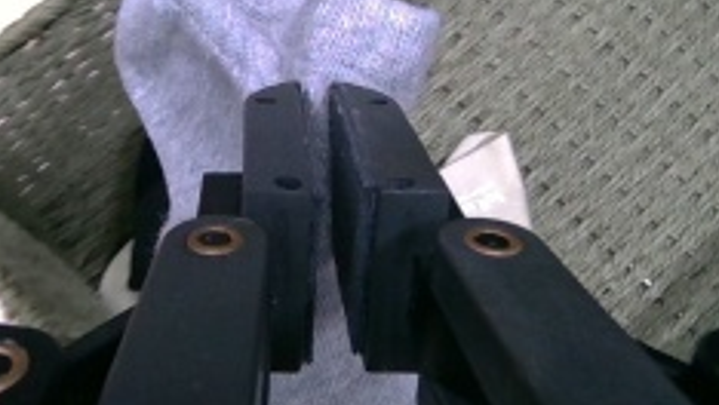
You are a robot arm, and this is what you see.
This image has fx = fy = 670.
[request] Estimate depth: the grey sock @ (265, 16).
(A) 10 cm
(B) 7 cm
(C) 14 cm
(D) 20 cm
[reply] C
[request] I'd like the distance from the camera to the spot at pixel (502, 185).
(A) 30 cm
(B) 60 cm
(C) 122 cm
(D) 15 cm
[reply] A
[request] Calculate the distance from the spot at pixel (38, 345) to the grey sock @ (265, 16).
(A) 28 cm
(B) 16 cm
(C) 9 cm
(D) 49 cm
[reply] C
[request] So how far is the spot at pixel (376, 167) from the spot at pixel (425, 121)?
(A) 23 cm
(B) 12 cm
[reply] A
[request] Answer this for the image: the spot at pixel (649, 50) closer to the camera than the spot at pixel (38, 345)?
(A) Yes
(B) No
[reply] B
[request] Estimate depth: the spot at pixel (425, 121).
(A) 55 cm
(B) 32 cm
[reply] B
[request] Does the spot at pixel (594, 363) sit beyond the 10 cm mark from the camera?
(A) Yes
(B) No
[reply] B
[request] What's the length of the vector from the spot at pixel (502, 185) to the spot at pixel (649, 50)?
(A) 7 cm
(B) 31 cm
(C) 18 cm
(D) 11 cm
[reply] D
